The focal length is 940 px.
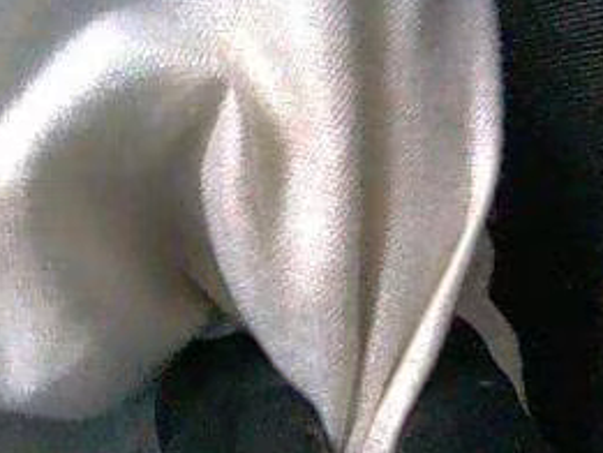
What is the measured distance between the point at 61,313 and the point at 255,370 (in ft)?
0.05

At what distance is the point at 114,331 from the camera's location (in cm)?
7.3

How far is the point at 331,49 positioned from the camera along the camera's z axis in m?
0.07

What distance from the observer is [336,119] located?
0.07m

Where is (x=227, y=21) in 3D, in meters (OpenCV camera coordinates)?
(-0.006, -0.015, 0.071)

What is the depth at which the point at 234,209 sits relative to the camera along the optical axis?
0.233 ft

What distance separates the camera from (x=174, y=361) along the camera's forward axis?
7.6 cm

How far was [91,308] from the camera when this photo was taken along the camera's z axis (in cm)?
7.2

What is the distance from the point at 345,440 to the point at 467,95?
2.9cm

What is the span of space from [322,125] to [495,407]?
25 mm

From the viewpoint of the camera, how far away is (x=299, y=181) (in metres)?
0.07

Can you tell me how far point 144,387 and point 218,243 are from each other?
0.01 meters

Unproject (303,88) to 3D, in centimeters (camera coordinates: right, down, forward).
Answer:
(0.0, -1.0, 7.1)

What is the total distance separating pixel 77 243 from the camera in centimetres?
7.0

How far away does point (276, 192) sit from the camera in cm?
7.2

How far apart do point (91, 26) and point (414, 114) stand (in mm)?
25

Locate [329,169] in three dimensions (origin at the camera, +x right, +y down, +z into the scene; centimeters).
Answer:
(0.2, -0.4, 7.1)
